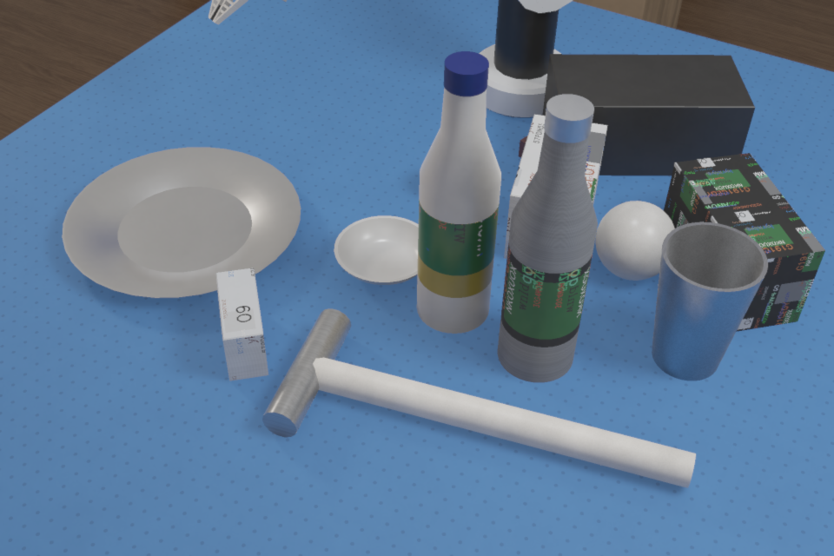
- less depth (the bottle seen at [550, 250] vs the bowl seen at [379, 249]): the bottle
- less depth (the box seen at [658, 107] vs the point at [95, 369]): the point at [95, 369]
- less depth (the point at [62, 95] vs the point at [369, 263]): the point at [369, 263]
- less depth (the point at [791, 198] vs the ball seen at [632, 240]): the ball seen at [632, 240]
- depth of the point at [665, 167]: 960mm
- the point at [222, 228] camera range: 895mm
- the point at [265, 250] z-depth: 861mm
